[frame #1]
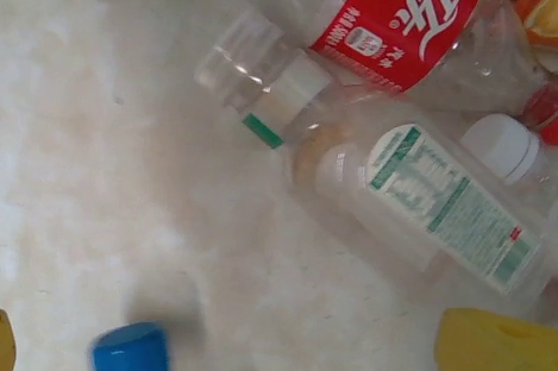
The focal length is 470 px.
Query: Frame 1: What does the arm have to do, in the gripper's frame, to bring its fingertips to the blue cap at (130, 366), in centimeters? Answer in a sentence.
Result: The displacement from the fingertips to the blue cap at (130, 366) in the end-effector frame is 3 centimeters to the left, 7 centimeters down and 5 centimeters forward.
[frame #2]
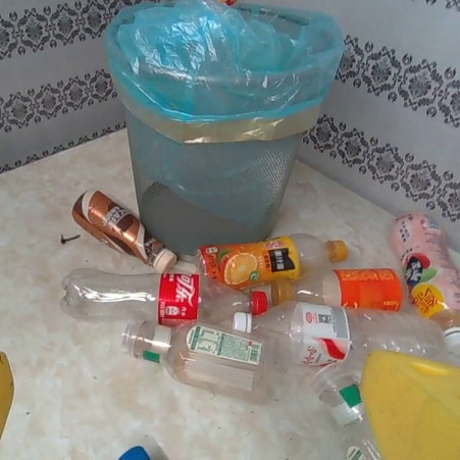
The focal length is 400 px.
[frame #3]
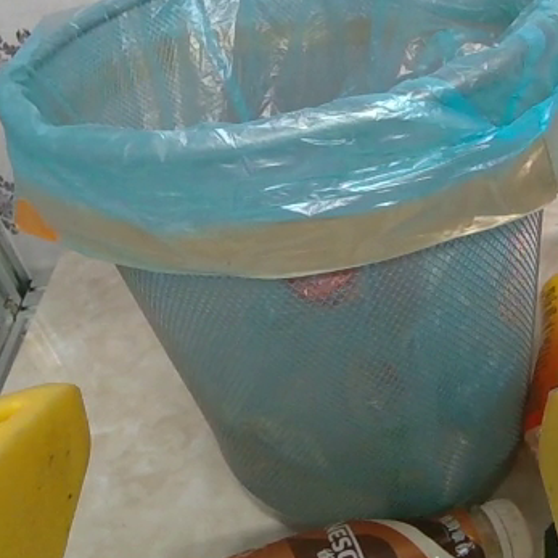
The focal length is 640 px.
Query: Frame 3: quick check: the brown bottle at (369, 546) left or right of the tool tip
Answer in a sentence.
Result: Relative to the end effector, the brown bottle at (369, 546) falls on the right.
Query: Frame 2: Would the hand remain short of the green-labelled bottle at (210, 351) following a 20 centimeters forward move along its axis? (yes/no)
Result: Yes
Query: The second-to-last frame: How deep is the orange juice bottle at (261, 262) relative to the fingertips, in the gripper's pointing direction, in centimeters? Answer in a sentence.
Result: The forward distance from the fingertips along the gripper's axis to the orange juice bottle at (261, 262) is 36 centimeters.
